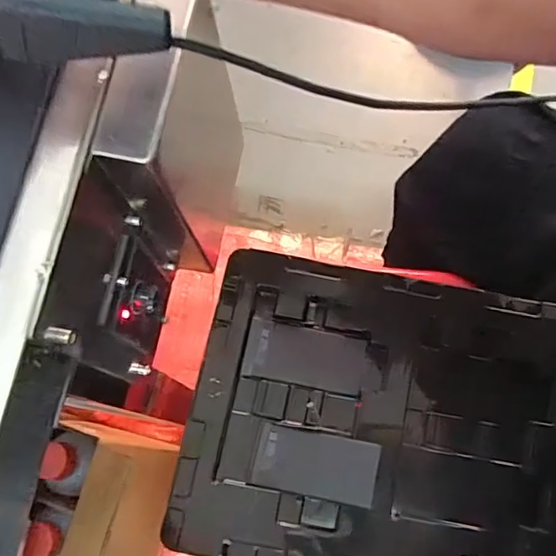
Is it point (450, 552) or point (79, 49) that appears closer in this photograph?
point (79, 49)

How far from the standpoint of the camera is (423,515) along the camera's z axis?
0.34 m

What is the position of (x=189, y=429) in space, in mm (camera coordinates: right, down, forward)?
(-61, 108, 373)

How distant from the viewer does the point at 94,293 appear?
2.182 feet

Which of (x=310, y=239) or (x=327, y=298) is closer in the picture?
(x=327, y=298)

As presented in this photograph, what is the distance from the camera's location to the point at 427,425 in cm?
36.6

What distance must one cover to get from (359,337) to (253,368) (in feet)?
0.27

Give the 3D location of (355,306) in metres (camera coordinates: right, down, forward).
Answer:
(0.059, 0.023, 0.397)

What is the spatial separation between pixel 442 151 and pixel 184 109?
2.423ft

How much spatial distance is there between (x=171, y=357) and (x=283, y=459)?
2.295 feet

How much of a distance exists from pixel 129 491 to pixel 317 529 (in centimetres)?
40.3

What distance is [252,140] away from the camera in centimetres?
122.5

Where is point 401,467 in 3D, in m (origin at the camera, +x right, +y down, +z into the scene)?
(0.087, 0.134, 0.355)

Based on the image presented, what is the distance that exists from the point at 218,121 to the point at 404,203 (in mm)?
696

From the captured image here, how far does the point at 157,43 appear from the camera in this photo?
0.842 ft

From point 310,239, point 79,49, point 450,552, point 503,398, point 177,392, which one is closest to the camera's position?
point 79,49

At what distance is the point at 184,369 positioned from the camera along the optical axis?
1.03 meters

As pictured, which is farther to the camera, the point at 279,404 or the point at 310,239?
the point at 310,239

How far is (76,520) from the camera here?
2.035 ft

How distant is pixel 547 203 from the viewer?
19.06 inches

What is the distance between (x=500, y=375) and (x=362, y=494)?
13.3 centimetres

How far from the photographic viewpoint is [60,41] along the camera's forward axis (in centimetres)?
25.1

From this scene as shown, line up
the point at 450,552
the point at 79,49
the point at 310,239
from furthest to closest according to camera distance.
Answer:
1. the point at 310,239
2. the point at 450,552
3. the point at 79,49
